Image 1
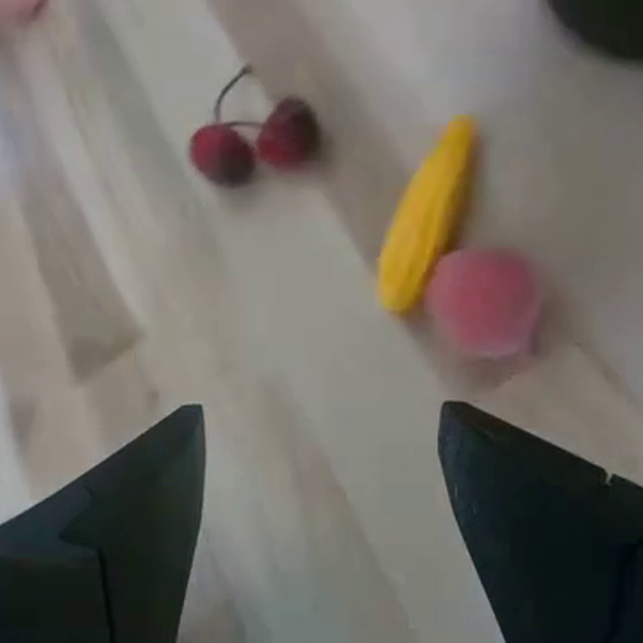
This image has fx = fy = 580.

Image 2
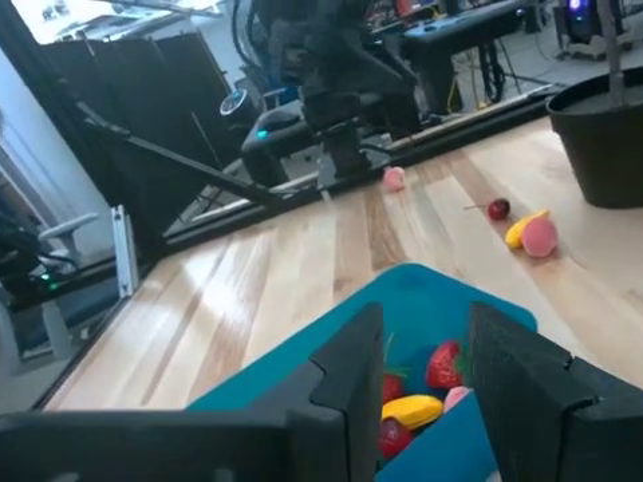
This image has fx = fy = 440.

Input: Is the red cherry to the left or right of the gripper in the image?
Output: right
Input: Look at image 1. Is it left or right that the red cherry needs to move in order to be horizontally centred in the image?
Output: right
